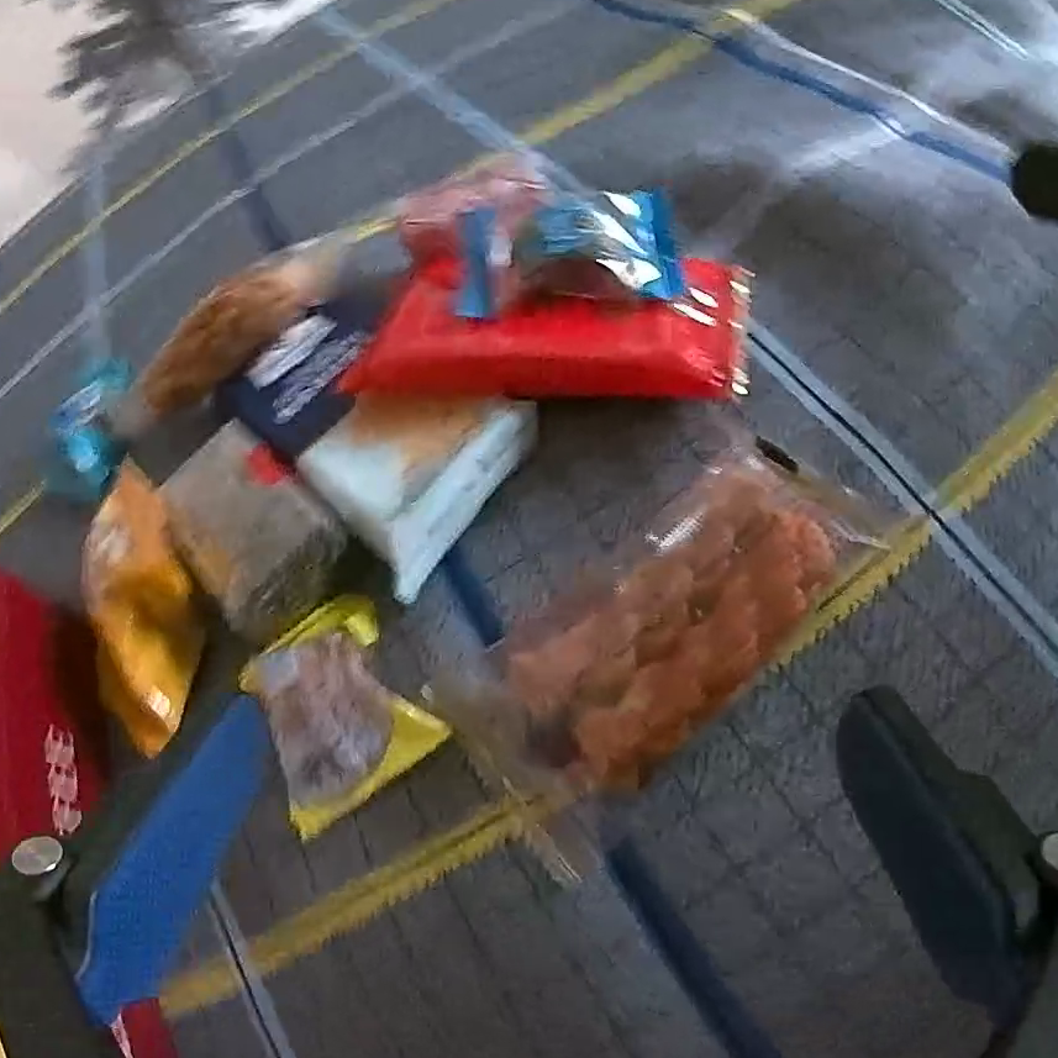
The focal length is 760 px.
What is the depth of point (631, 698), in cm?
15.2
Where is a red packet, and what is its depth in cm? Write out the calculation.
Pixel: (564, 345)
Edges: (380, 329), (745, 329)
Size in pixels = 745 - 380 = 365 px
Actual size ≈ 10.1 cm
Depth = focal length · actual size / size in pixels = 760 · 10.1 / 365 = 21.0 cm
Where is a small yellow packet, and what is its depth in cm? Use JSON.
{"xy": [414, 728], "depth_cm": 16.1}
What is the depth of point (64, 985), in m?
0.046
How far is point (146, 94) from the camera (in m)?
0.813
